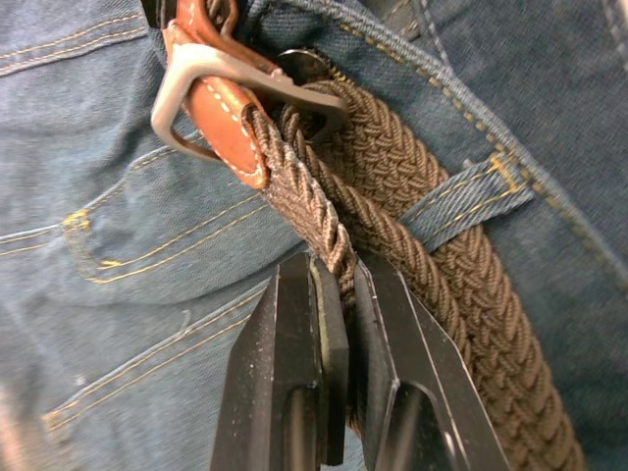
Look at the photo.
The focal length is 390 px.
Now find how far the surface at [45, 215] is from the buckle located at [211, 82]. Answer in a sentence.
The real-world distance between the buckle located at [211, 82] and the surface at [45, 215] is approximately 5 inches.

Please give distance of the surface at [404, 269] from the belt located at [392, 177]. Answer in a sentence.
The actual distance between the surface at [404, 269] and the belt located at [392, 177] is close to 1 inch.

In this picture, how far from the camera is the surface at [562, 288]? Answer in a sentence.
The surface at [562, 288] has a depth from the camera of 4 inches.

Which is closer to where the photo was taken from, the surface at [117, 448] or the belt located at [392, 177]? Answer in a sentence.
Comparing the surface at [117, 448] and the belt located at [392, 177], the smaller distance from the camera belongs to the belt located at [392, 177].

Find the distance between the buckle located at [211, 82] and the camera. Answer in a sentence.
The distance from the camera to the buckle located at [211, 82] comes out to 3 inches.

